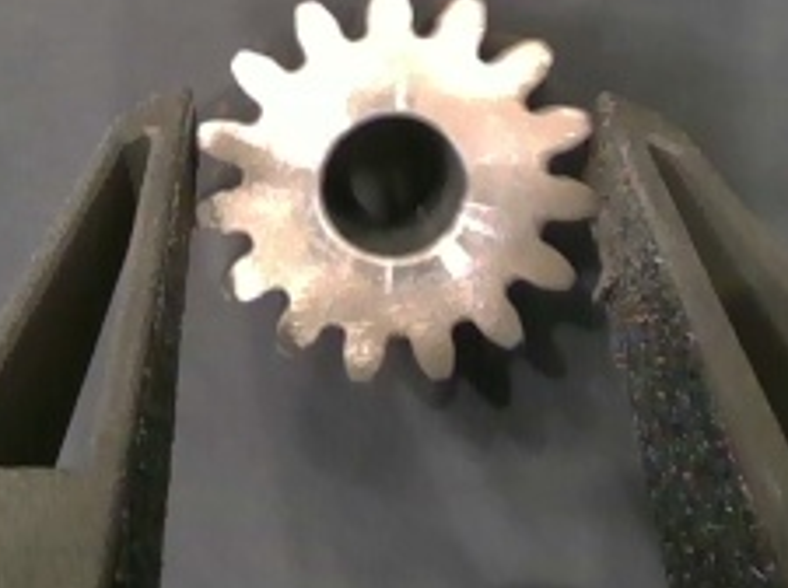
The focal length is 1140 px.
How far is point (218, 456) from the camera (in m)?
0.158
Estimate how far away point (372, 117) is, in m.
0.131
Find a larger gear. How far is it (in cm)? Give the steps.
Position in the image: (408, 131)
Endpoints: (227, 190), (563, 175)
Size in the image = √((563 − 227)² + (190 − 175)²) = 336 px
True size ≈ 3.9 cm
Depth = focal length × true size / size in the image = 1140 × 3.9 / 336 = 13.2 cm
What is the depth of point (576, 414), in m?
0.151
